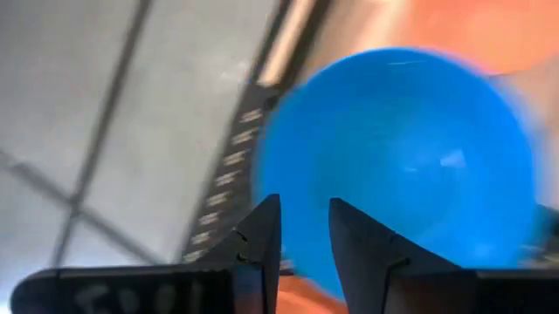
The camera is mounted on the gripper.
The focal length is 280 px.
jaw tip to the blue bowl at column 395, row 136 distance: 2.7 in
